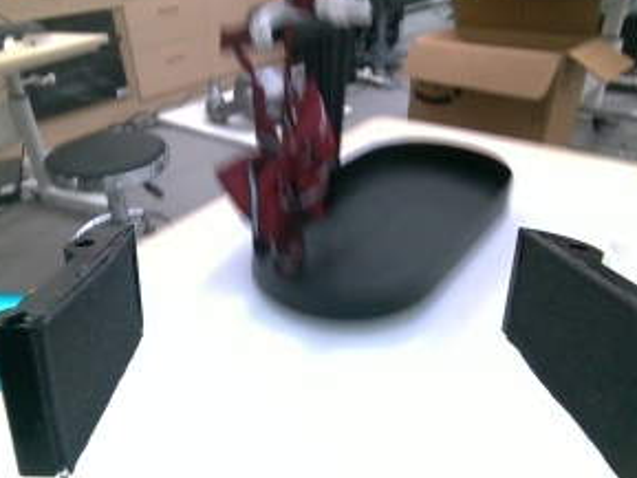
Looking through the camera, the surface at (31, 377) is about 2.3 inches away.
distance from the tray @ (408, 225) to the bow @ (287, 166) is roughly 6.3 inches
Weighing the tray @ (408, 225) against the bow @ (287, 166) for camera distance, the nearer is the bow.
